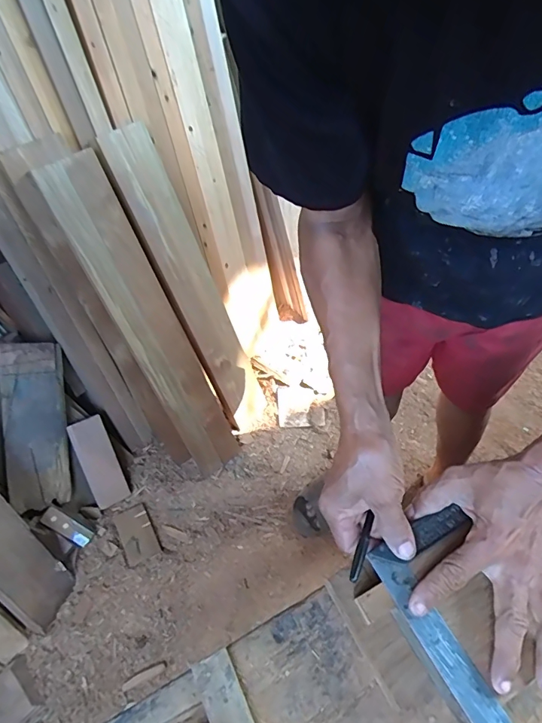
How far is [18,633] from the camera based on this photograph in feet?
2.76

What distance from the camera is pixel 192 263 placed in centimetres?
105.7

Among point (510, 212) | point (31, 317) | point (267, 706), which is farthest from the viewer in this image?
point (31, 317)

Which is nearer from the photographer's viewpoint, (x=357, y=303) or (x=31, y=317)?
(x=357, y=303)

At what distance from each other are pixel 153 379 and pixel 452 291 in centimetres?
65.5

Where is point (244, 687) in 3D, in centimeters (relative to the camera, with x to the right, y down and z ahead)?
(-2.5, 29.9, 39.8)

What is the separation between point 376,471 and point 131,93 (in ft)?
3.15

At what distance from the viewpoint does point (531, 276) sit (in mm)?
520

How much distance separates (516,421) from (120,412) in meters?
1.07

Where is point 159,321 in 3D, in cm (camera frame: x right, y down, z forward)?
(-24.7, -8.9, 95.6)

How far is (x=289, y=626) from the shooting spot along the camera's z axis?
424 mm

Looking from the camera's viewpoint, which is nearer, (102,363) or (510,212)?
(510,212)

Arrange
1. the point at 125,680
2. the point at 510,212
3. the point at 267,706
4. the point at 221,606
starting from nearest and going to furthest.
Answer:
the point at 510,212, the point at 267,706, the point at 125,680, the point at 221,606

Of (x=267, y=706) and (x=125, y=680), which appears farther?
(x=125, y=680)

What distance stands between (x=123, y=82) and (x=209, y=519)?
1002mm

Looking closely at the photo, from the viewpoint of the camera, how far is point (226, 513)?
107.1cm

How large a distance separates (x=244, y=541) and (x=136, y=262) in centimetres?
68.6

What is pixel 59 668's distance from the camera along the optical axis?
2.728ft

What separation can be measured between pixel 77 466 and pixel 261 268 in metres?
0.72

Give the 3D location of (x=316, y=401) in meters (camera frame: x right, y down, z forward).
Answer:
(0.131, 0.114, 1.247)

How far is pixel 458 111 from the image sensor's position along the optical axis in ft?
0.82

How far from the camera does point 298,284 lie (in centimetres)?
137.7

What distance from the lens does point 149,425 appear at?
1145 mm
